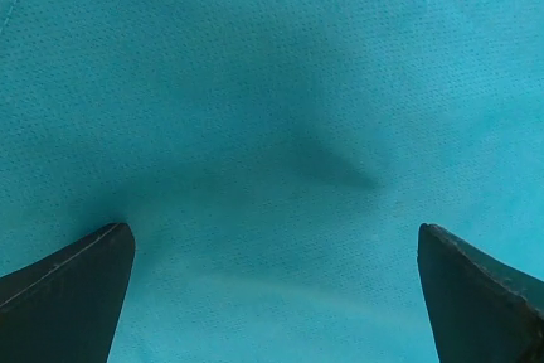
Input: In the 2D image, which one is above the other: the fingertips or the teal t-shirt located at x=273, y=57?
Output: the teal t-shirt located at x=273, y=57
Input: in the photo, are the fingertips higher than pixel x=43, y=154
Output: no
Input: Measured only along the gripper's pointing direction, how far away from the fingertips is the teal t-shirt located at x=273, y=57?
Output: roughly 3.1 cm
